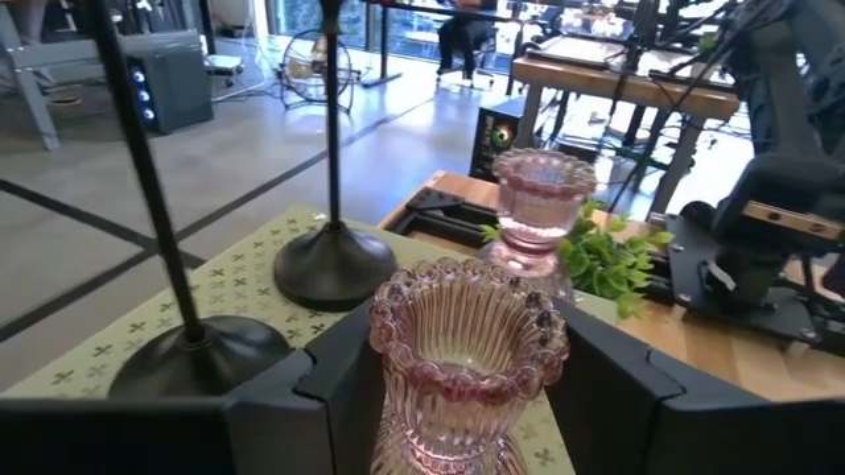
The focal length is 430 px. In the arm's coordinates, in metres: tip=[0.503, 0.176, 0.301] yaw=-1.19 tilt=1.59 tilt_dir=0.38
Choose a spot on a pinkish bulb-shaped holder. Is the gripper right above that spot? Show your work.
Pinkish bulb-shaped holder: at (468, 331)
Spot straight below the gripper: (464, 316)
Gap right in the picture ≈ 0.001 m
Gap up in the picture ≈ -0.005 m
Picture right, in the arm's axes = (cos(yaw), sin(yaw)) = (cos(-1.19), sin(-1.19)) = (0.372, -0.928)
Picture up, in the arm's axes = (-sin(yaw), cos(yaw)) = (0.928, 0.372)
Move = gap right × picture right + gap up × picture up = 0.001 × (0.372, -0.928) + (-0.005) × (0.928, 0.372) = (-0.004, -0.003) m
Goal = tip + move = (0.503, 0.176) + (-0.004, -0.003) = (0.499, 0.173) m
Length of the move = √((-0.004)² + (-0.003)²) = 0.005 m
Lined up (within 0.02 m)? 0.005 < 0.02, so yes
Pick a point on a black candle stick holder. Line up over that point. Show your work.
Black candle stick holder: at (213, 354)
Spot straight below the gripper: (464, 316)
Gap right in the picture ≈ -0.089 m
Gap up in the picture ≈ 0.042 m, ignoring height (the point only appears below the landing spot because of the viewpoint)
Picture right, in the arm's axes = (cos(yaw), sin(yaw)) = (cos(-1.19), sin(-1.19)) = (0.372, -0.928)
Picture up, in the arm's axes = (-sin(yaw), cos(yaw)) = (0.928, 0.372)
Move = gap right × picture right + gap up × picture up = -0.089 × (0.372, -0.928) + 0.042 × (0.928, 0.372) = (0.006, 0.098) m
Goal = tip + move = (0.503, 0.176) + (0.006, 0.098) = (0.509, 0.274) m
Length of the move = √(0.006² + 0.098²) = 0.098 m
Lined up already (within 0.02 m)? 0.098 ≥ 0.02, so no
